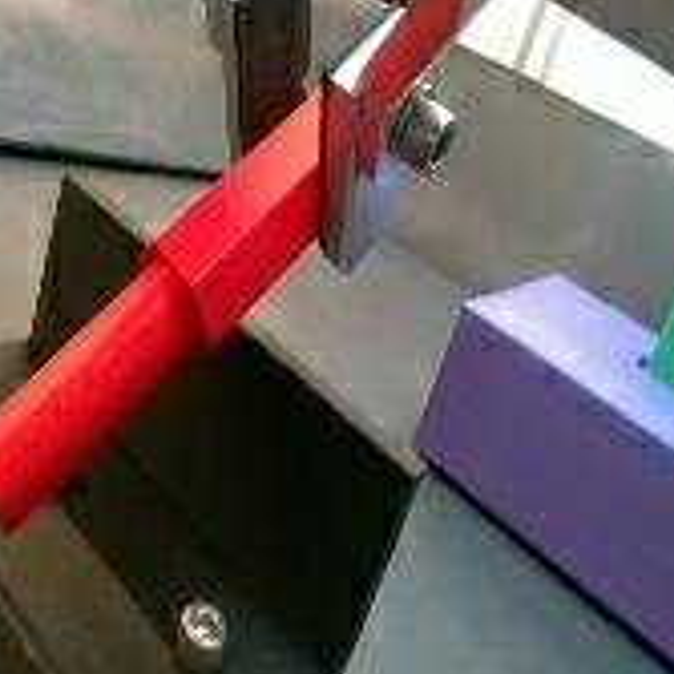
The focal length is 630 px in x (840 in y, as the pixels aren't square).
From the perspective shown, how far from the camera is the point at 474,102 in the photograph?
1.795 feet

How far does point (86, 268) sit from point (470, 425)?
15.3 cm

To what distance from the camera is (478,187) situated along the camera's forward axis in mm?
549

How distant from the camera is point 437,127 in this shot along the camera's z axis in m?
0.111

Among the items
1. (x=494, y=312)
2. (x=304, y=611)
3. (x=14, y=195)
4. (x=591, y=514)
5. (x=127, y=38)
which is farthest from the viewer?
(x=127, y=38)

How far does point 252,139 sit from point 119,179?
0.258m

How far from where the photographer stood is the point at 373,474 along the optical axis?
13.5 centimetres

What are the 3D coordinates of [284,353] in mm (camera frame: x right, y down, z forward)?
(-13, 3, 148)

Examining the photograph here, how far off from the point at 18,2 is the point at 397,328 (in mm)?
265

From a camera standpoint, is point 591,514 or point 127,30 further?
point 127,30

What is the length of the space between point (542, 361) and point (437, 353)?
0.156 metres

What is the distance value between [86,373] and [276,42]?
0.069 meters

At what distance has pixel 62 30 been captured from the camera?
1.192 feet

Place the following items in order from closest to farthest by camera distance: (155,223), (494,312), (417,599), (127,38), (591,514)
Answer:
(417,599) < (591,514) < (494,312) < (155,223) < (127,38)

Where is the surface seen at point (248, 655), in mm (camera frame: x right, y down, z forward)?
(-19, 51, 135)

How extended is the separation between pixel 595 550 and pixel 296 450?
0.142m

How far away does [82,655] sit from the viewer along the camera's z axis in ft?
0.379

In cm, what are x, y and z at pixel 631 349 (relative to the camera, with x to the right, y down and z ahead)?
(15.1, 0.4, 34.1)

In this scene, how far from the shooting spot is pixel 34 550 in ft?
0.419

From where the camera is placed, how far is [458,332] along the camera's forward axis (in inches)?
9.96

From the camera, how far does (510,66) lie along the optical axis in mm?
537

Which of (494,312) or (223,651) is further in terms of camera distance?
(494,312)

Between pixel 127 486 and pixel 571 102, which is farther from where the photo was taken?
pixel 571 102
